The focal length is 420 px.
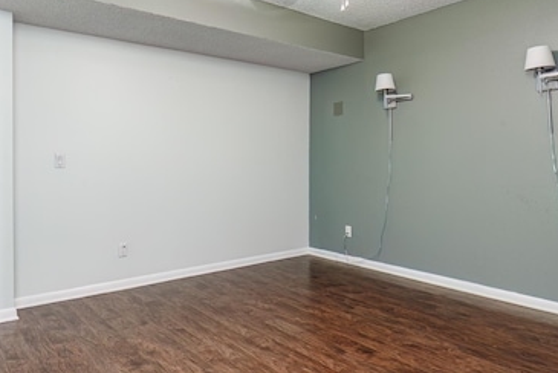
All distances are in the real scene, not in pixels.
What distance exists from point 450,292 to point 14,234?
11.8 ft

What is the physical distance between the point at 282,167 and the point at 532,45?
2642 mm

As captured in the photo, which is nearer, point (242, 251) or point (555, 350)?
point (555, 350)

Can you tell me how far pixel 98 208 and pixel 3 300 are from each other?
0.98 meters

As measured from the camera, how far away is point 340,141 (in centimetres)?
481

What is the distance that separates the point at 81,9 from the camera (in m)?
2.78

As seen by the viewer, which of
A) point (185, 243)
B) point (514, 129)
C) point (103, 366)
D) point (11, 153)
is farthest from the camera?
point (185, 243)

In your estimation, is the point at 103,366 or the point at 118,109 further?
the point at 118,109

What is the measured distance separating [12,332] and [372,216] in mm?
3361

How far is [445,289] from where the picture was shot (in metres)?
3.88

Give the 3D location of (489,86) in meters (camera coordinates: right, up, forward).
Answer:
(1.75, 0.85, 3.61)

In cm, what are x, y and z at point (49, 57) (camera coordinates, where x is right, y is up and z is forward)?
(-187, 106, 317)

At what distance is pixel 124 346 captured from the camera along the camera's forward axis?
2.56 metres

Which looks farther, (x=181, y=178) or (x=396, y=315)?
(x=181, y=178)

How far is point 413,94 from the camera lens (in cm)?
412

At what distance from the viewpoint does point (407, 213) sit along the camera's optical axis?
4228 millimetres

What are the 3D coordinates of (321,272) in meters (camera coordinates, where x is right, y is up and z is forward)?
(0.41, -0.86, 4.35)

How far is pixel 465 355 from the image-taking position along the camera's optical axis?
259 centimetres

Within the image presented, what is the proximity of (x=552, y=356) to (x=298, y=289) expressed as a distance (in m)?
1.82

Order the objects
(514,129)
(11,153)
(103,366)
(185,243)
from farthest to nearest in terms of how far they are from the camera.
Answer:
1. (185,243)
2. (514,129)
3. (11,153)
4. (103,366)

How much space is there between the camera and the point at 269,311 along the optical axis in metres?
3.23

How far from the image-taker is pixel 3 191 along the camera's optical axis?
2.80m

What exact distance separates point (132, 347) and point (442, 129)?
315 cm
